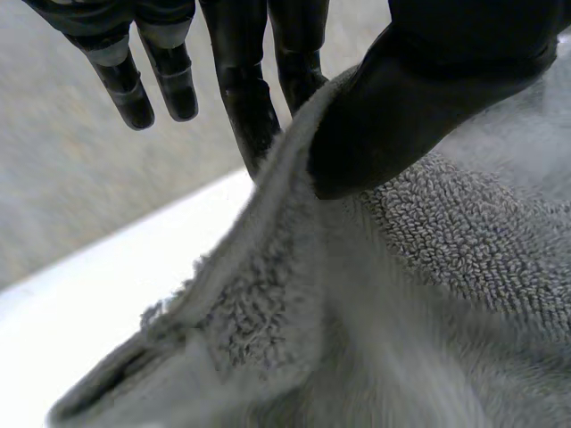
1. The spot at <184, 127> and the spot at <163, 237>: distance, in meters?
Approx. 0.22 m.
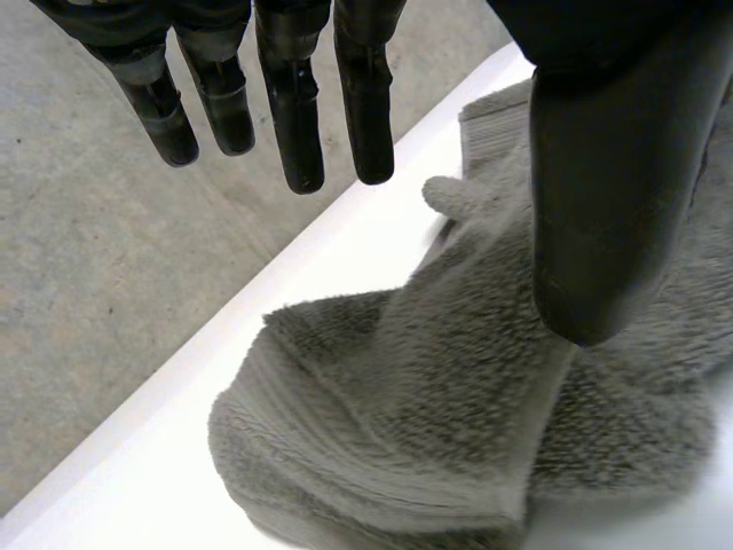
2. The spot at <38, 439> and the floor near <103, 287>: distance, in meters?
Approx. 0.20 m.
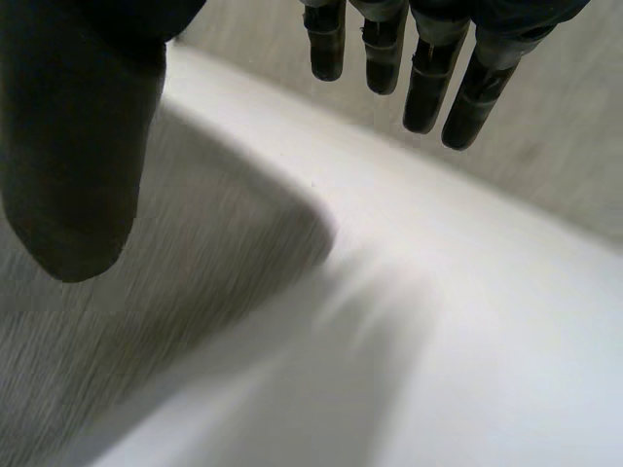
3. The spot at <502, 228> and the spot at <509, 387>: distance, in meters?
Approx. 0.27 m.
